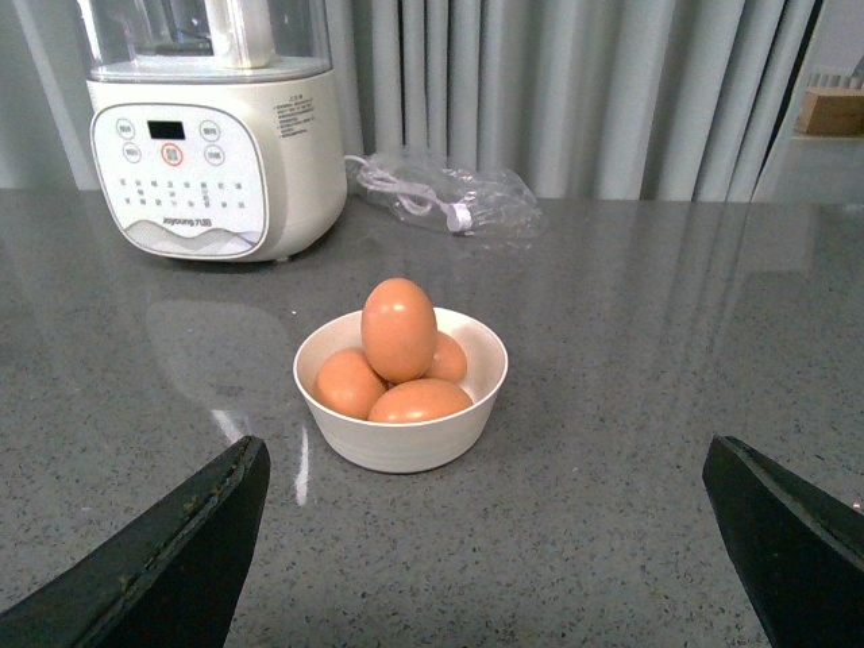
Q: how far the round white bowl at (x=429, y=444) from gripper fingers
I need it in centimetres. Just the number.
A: 17.4
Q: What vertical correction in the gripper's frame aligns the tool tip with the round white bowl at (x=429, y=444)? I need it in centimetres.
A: 11.6 down
